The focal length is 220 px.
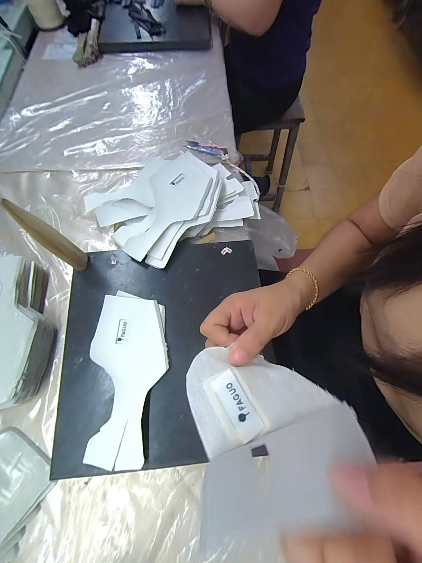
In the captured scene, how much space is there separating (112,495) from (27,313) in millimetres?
264

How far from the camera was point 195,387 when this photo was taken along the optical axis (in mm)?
182

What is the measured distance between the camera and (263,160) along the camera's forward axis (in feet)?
4.21

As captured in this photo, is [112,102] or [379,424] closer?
[379,424]

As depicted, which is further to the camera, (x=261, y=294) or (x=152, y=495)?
(x=152, y=495)

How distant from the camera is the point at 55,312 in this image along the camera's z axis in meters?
0.35

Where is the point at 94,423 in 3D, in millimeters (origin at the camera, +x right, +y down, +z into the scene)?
(-148, 181, 282)

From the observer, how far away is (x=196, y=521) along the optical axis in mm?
269

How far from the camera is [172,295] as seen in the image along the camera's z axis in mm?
345

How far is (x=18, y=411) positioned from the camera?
1.010ft

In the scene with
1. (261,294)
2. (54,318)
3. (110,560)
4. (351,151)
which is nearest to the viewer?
(261,294)

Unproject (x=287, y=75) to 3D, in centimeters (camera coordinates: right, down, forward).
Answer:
(25.0, -67.1, 72.1)

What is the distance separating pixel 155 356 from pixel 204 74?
68.0 centimetres

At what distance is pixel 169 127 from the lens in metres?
0.49

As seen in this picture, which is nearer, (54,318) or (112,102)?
(54,318)

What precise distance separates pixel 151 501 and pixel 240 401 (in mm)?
230

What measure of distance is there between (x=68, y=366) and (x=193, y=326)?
0.18m

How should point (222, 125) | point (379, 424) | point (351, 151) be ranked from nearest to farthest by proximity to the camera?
point (379, 424) → point (222, 125) → point (351, 151)

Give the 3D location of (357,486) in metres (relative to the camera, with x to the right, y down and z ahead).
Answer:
(0.059, 0.082, 0.089)

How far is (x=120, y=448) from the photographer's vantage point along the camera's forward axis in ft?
0.89

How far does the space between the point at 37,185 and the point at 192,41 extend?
57.6 centimetres

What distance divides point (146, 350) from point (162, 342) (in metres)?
0.02

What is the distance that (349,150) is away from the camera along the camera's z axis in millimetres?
1597
